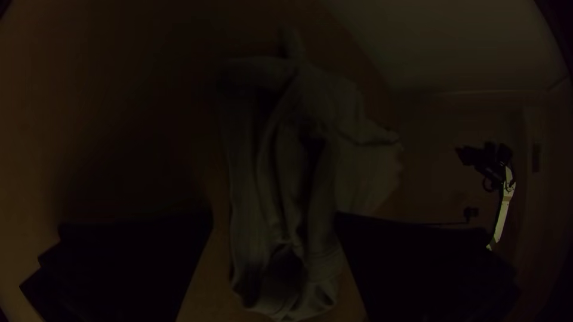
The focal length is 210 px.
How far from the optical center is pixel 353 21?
376mm

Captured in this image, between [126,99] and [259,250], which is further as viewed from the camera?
[259,250]

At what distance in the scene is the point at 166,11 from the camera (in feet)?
0.31

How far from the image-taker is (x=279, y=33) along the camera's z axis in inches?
7.13

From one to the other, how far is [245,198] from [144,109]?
0.251 feet

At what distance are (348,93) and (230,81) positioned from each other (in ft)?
0.43

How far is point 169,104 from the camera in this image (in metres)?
0.10

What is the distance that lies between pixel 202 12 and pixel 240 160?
0.371ft

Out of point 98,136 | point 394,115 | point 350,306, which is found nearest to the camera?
point 98,136

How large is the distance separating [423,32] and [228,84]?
589mm

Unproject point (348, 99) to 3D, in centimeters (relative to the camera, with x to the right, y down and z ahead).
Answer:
(7.7, -6.6, 19.6)

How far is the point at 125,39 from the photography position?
77 millimetres

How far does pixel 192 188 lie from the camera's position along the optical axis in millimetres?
110

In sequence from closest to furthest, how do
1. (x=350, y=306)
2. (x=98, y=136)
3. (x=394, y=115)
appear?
(x=98, y=136) < (x=350, y=306) < (x=394, y=115)

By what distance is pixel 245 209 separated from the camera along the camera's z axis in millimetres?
119

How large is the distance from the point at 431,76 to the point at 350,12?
22.60 inches

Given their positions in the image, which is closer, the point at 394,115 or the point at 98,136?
the point at 98,136

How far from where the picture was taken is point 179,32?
0.10 m

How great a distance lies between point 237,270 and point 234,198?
47 mm

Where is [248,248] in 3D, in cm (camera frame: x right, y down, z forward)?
(-1.6, 5.2, 11.9)

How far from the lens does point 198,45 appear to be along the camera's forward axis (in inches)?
4.49

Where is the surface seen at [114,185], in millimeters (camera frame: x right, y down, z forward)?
(-76, 11, 77)

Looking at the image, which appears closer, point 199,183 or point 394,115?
point 199,183
